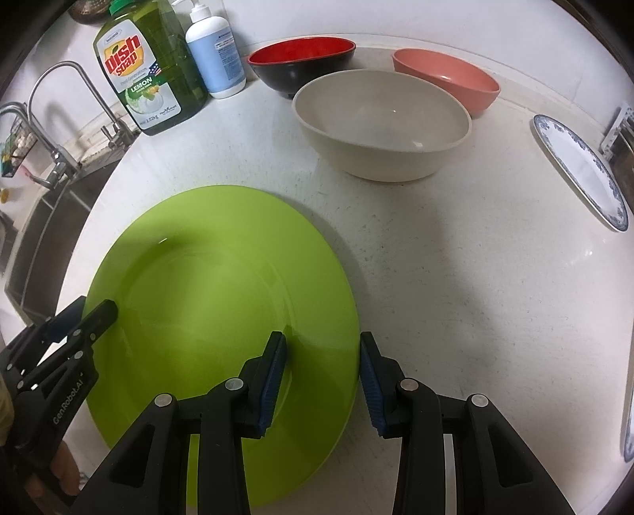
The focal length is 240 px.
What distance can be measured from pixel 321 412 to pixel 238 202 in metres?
0.127

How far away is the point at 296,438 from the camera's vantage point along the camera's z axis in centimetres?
9.2

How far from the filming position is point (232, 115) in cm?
22.3

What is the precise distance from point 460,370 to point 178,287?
177mm

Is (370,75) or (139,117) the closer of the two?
(370,75)

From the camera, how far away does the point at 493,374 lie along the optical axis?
4.07 inches

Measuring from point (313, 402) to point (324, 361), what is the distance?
0.020 metres

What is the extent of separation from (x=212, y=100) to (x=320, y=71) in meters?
0.182

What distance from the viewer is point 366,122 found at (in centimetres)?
17.8

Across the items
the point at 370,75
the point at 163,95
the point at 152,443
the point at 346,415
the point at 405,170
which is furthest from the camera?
the point at 163,95

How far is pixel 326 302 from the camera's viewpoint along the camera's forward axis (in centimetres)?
11.5

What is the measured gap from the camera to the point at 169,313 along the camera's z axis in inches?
5.31

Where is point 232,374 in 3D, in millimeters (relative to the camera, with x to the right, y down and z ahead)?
(-48, 56, 119)

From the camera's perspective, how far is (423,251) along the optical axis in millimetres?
137

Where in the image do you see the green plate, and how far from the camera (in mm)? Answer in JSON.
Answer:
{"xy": [222, 309], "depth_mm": 133}

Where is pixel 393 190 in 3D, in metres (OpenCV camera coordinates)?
(0.050, -0.057, 0.156)

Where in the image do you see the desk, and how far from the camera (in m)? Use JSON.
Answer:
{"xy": [456, 277], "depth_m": 0.128}

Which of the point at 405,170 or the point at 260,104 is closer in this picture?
the point at 405,170

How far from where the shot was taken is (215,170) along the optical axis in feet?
0.605
